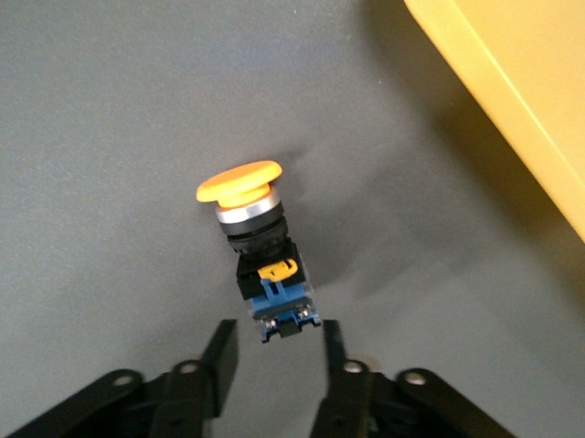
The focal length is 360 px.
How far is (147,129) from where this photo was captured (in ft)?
0.532

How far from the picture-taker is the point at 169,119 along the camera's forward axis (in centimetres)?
16.2

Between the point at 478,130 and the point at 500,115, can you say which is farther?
the point at 478,130

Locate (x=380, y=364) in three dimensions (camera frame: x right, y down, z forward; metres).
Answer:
(0.052, 0.088, 0.215)

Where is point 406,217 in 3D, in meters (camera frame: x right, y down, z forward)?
(0.059, -0.001, 0.188)

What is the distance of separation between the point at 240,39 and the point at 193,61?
0.023 m

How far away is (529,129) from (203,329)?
0.607 ft

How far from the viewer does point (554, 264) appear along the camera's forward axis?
20.5cm

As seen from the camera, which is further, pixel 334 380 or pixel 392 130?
pixel 392 130

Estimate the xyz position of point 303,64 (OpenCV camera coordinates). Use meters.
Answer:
(0.004, -0.071, 0.161)

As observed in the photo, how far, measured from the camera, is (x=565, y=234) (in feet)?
0.654

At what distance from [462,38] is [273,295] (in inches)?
4.97

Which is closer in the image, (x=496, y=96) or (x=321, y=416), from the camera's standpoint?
(x=321, y=416)

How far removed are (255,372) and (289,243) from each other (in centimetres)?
9.7

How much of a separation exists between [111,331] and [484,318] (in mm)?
216

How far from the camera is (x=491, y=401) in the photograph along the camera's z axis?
233 millimetres

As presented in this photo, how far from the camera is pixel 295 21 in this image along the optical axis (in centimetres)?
15.5

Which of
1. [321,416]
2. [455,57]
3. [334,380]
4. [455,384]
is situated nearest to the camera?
[321,416]

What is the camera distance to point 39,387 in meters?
0.196

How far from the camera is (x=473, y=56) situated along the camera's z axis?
0.135 m

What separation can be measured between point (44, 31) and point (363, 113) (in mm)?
142

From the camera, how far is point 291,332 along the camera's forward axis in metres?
0.159

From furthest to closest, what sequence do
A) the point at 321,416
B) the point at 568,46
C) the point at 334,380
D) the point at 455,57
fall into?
the point at 568,46
the point at 455,57
the point at 334,380
the point at 321,416
